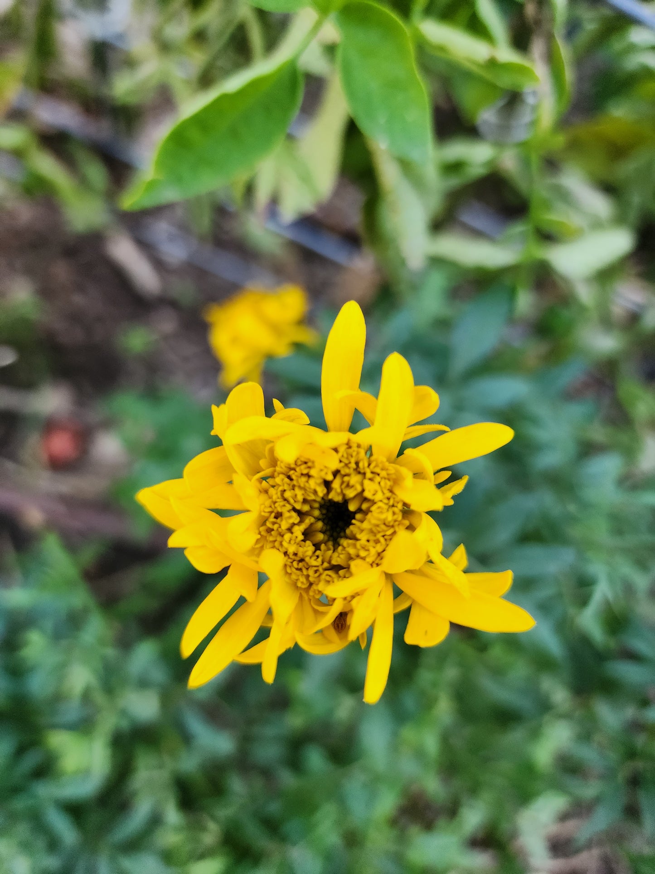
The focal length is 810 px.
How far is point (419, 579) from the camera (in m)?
0.127
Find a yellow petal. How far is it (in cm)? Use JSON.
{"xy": [465, 607], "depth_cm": 12.2}
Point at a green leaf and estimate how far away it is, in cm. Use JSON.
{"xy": [222, 134], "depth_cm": 14.2}
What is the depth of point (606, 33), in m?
0.191
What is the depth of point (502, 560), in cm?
18.2
